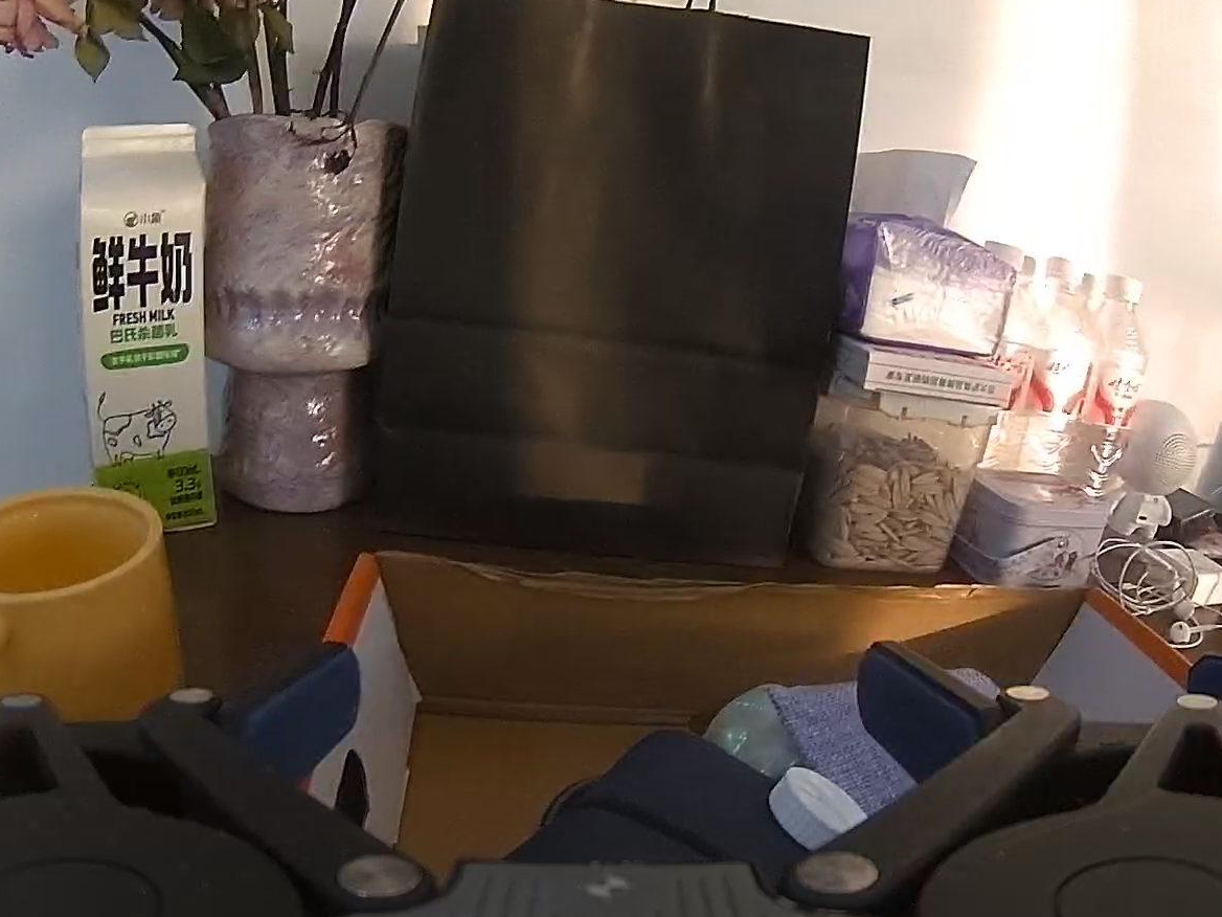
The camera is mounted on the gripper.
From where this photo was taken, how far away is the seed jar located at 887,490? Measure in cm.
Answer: about 46.8 cm
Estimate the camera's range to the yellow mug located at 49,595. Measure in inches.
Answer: about 8.0 in
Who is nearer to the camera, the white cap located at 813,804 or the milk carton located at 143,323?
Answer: the white cap
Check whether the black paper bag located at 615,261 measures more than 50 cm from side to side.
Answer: no
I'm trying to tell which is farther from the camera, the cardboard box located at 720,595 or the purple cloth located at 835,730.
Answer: the cardboard box
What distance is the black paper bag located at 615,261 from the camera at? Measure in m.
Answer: about 0.431 m
